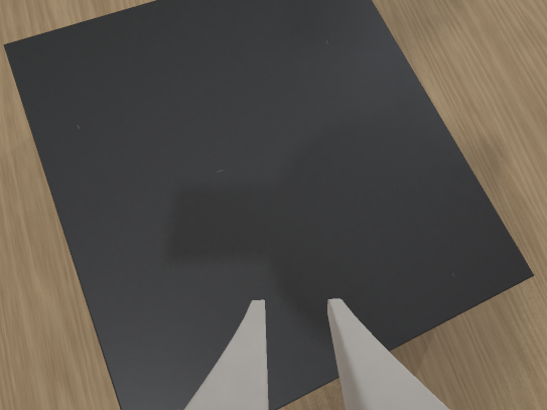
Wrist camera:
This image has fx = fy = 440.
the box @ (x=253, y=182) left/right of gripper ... left
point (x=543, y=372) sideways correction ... 163 mm right
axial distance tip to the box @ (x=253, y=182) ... 96 mm
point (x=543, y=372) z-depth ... 268 mm
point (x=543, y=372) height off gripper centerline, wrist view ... 138 mm down
